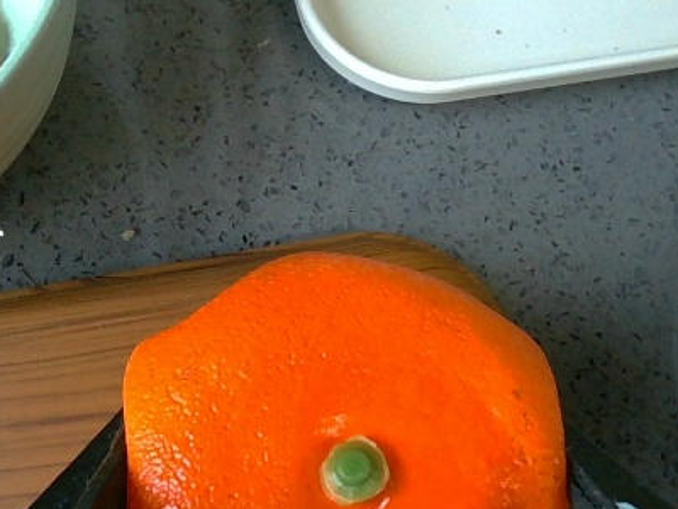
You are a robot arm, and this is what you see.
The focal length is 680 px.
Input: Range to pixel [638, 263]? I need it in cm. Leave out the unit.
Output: 17.5
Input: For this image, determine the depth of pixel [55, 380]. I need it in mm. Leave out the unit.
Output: 131
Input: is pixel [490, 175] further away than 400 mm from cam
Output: Nope.
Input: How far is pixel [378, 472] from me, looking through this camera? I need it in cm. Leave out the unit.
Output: 7.6
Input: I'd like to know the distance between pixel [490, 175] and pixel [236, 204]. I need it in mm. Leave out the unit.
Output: 66
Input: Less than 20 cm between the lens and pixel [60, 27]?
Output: Yep.
